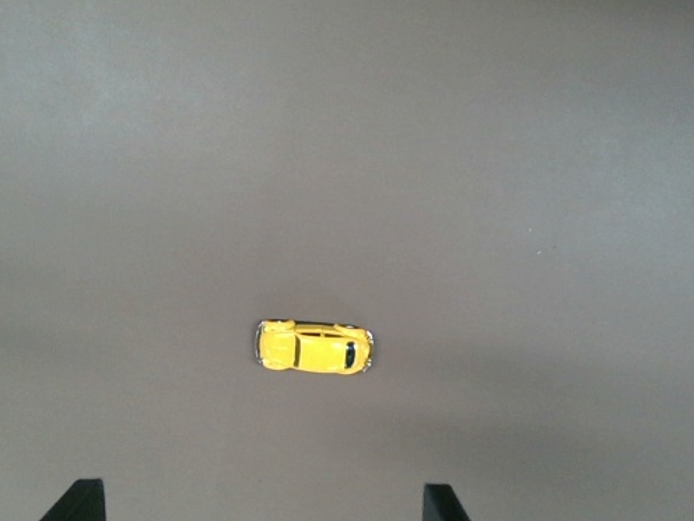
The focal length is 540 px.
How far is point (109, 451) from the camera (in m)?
0.562
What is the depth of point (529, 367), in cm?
53.5
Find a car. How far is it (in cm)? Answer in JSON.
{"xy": [315, 348], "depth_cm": 50.1}
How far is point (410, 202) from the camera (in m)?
0.510
